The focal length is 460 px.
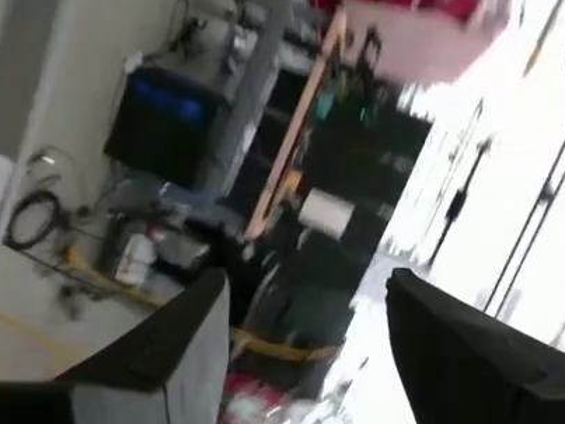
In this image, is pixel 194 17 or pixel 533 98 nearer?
pixel 194 17

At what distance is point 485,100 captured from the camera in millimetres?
3090

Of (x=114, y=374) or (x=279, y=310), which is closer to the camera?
(x=114, y=374)

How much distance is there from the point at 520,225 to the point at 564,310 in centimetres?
60.9

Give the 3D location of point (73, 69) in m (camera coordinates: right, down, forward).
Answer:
(-0.818, -0.557, 1.727)

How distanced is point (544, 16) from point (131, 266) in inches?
123.03

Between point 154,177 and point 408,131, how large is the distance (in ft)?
5.24

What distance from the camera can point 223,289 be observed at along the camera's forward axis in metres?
0.09

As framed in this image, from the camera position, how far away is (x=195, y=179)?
2.14m

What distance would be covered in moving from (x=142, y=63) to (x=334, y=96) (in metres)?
1.20

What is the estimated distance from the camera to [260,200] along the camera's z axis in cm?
231.6

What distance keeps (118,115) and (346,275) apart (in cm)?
153.8

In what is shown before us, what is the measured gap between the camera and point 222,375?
92 mm

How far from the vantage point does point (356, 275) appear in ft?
8.90

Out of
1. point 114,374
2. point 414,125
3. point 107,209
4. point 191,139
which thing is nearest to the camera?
point 114,374

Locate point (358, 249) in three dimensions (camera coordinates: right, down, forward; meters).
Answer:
(0.460, 0.227, 2.815)

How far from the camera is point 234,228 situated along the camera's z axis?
240.8 cm

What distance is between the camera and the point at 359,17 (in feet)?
11.31

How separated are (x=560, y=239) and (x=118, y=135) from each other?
2.73 meters

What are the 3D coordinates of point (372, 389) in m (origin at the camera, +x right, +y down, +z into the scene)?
(0.612, 1.216, 3.156)

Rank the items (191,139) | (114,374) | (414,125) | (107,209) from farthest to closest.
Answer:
(414,125)
(107,209)
(191,139)
(114,374)

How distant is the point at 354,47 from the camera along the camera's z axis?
281.2cm
